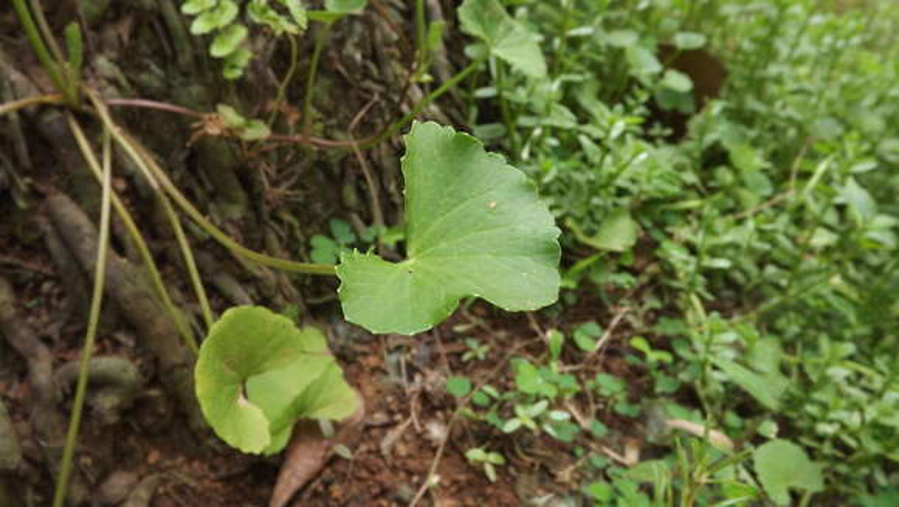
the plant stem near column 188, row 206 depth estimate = 20.7 centimetres
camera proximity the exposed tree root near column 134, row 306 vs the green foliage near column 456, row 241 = The green foliage
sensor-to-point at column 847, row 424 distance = 23.4 centimetres
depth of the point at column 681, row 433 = 23.6 centimetres
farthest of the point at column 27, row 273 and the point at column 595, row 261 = The point at column 595, row 261
